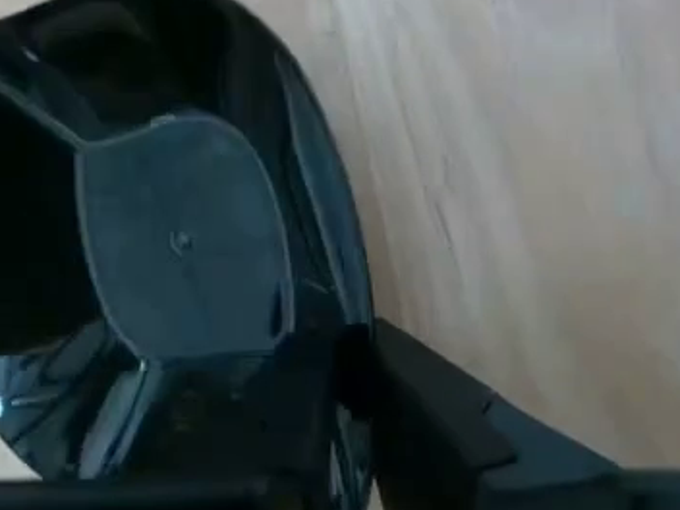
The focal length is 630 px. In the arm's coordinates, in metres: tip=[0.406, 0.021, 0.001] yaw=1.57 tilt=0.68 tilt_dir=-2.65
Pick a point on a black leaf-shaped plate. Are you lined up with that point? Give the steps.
Black leaf-shaped plate: pixel (130, 244)
Going straight down, the gripper lands at: (348, 341)
Offset right in the image ≈ -0.041 m
Offset up in the image ≈ 0.020 m
Image right, in the arm's axes = (cos(yaw), sin(yaw)) = (cos(1.57), sin(1.57)) = (0.001, 1.000)
Image up, in the arm's axes = (-sin(yaw), cos(yaw)) = (-1.000, 0.001)
Move = offset right × image right + offset up × image up = -0.041 × (0.001, 1.000) + 0.020 × (-1.000, 0.001) = (-0.020, -0.041) m
Goal = tip + move = (0.406, 0.021) + (-0.020, -0.041) = (0.386, -0.020) m
Distance to move = √((-0.020)² + (-0.041)²) = 0.046 m
Lined up (within 0.02 m)? 0.046 ≥ 0.02, so no
